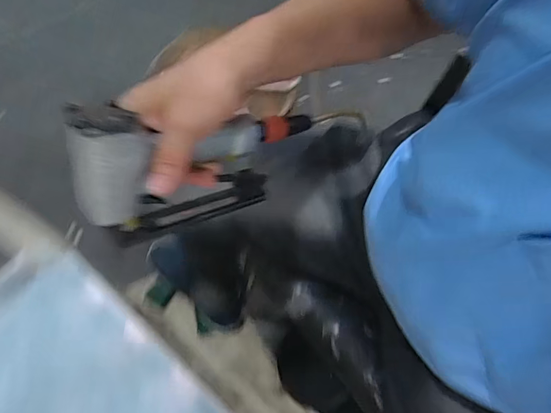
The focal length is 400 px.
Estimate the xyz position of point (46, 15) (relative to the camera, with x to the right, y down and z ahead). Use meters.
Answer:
(-0.767, -0.640, 1.348)

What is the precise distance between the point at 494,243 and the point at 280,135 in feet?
0.782

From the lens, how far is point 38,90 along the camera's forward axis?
1446 millimetres

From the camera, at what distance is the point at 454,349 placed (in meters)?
0.370

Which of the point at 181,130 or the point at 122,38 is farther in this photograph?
the point at 122,38

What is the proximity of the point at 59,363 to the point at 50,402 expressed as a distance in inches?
1.90

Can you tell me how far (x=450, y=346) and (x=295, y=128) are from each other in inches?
10.64

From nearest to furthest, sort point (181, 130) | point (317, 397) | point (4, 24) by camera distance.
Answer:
point (181, 130)
point (317, 397)
point (4, 24)

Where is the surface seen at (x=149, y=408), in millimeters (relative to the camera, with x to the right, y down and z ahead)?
(-165, 265, 528)

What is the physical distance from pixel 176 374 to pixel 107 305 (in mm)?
137

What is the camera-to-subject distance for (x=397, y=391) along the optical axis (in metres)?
0.511

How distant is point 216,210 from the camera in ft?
1.380

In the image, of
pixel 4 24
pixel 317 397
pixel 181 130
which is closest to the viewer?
pixel 181 130

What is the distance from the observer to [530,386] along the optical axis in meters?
0.286

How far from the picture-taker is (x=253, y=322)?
3.152 feet

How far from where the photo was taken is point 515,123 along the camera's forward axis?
239 millimetres

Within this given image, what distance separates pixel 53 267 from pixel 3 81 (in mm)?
1185

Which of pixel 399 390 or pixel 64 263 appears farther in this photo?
pixel 64 263

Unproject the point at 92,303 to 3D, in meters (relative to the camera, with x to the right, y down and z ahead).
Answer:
(-0.257, 0.137, 0.567)

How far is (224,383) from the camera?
88.8cm

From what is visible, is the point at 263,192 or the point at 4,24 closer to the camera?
the point at 263,192

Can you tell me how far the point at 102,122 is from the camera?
0.294m

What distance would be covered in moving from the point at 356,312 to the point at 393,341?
0.198 ft
